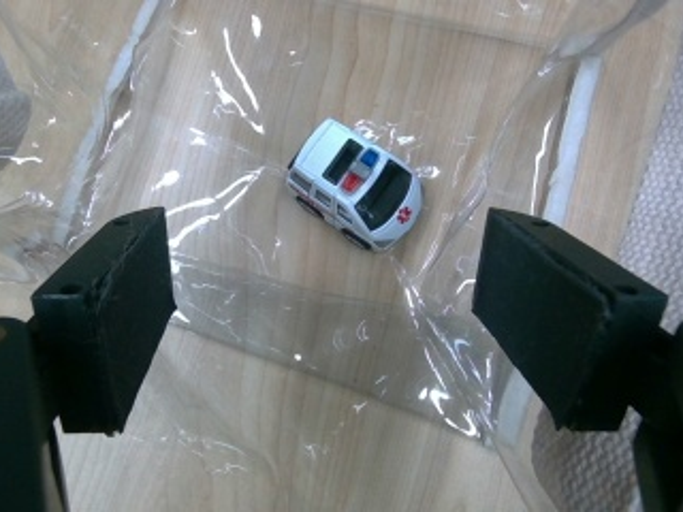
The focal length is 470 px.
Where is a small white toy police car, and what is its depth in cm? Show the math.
Pixel: (355, 186)
Endpoints: (301, 149), (411, 226)
Span in the image = √((411 − 301)² + (226 − 149)²) = 134 px
Physical span ≈ 6.2 cm
Depth = focal length × physical span ÷ span in the image = 470 × 6.2 ÷ 134 = 21.7 cm
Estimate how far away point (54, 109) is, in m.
0.268
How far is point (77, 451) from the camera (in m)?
0.239
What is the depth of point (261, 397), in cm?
23.2
